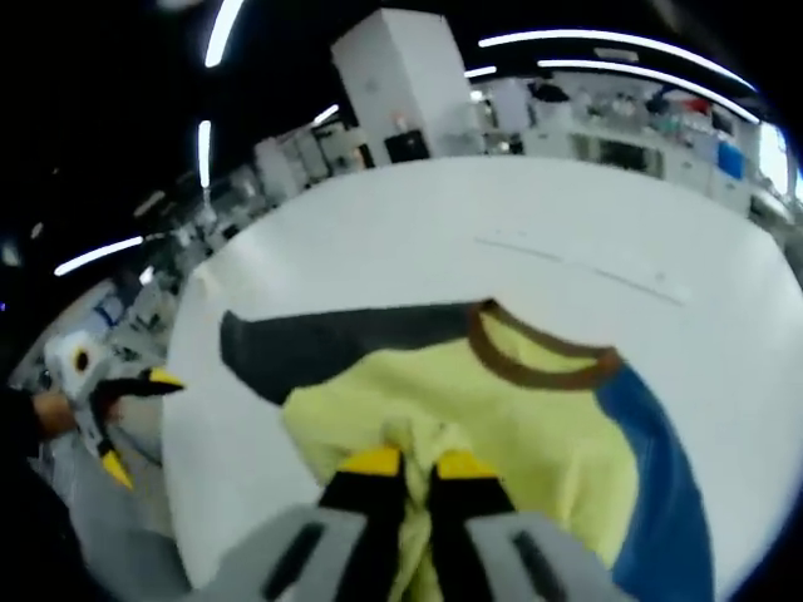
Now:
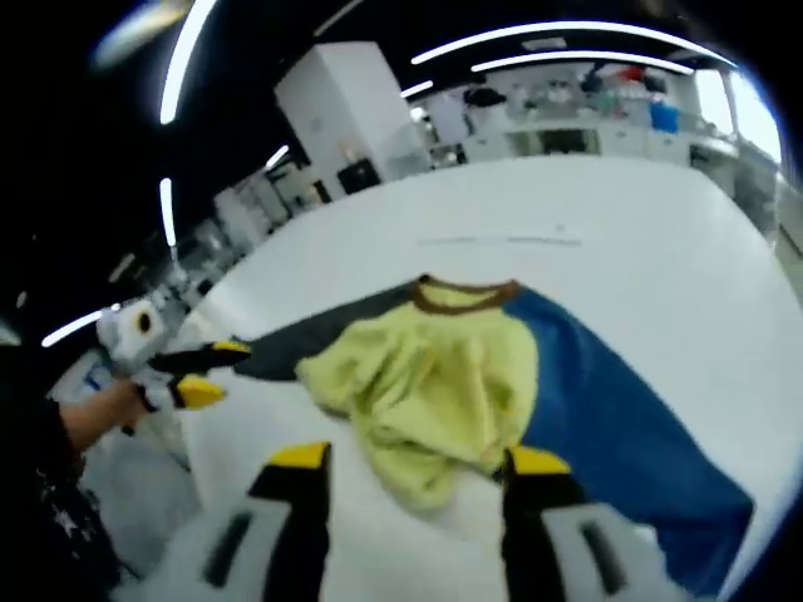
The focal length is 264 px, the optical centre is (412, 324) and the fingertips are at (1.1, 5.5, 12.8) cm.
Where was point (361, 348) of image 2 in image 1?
[381, 396]
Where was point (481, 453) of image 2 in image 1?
out of view
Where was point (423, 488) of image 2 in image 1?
out of view
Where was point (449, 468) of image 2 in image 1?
out of view
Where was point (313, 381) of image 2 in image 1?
[302, 429]
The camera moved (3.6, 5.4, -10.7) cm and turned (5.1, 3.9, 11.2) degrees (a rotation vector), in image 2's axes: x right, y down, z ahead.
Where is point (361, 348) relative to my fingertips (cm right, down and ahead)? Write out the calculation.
In image 1: (381, 396)
Lens distortion: small
With the camera's turn undone = (381, 396) rotated by (-5.1, -3.9, -11.2) degrees = (379, 429)
Disparity in y = 429 - 348 = 81 px
Pixels from centre = 429 - 324 = 105 px
Depth = (focal length * move down - pixels from centre * move ahead) / disparity = (264 * 5.4 - 105 * (-10.7)) / 81 = (1425.6 - (-1123.5)) / 81 = 2549.1 / 81 = 31.5 cm
Right of the camera = (x - centre x) * depth / focal length = (361 - 412) * 31.5 / 264 = -6.1 cm
Down from the camera = (y - centre y) * depth / focal length = (348 - 324) * 31.5 / 264 = 2.9 cm
Offset = (right, down, depth) - fingertips = (-6.1, 2.9, 31.5) - (1.1, 5.5, 12.8) = (-7.2, -2.6, 18.7) cm
Would closing now pinch that exact spot? no
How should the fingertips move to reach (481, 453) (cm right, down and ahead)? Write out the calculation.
In image 1: out of view, so can't triangulate
Depth ~ 16.1 cm
Right of the camera ~ 4.7 cm
Down from the camera ~ 8.8 cm
Offset = (right, down, depth) - fingertips = (4.7, 8.8, 16.1) - (1.1, 5.5, 12.8) = (3.6, 3.3, 3.3) cm
Would closing now pinch that exact spot? no
